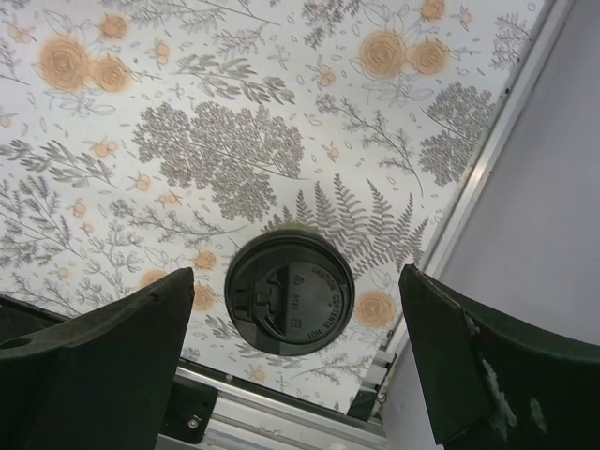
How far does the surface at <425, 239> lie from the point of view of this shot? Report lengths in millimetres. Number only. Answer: 355
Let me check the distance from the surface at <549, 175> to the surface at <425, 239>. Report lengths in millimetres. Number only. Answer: 115
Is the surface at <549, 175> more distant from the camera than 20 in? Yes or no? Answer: no
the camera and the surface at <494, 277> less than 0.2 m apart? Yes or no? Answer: no
